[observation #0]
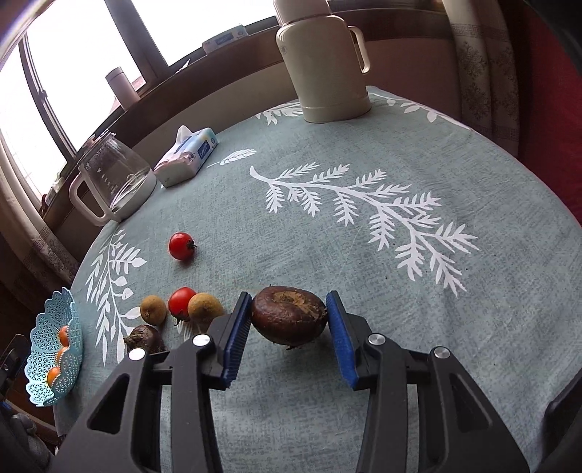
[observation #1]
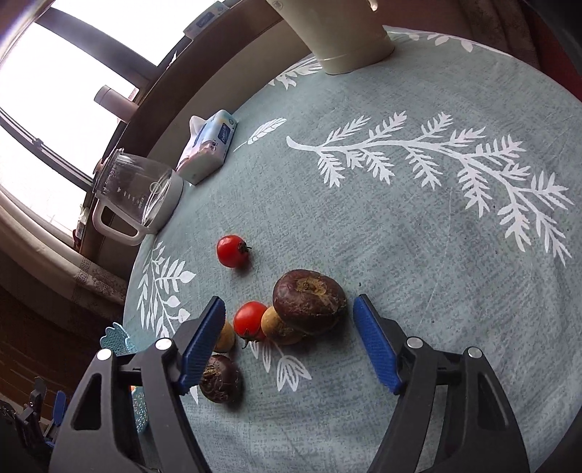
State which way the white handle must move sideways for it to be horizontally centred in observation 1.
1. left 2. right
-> 2.
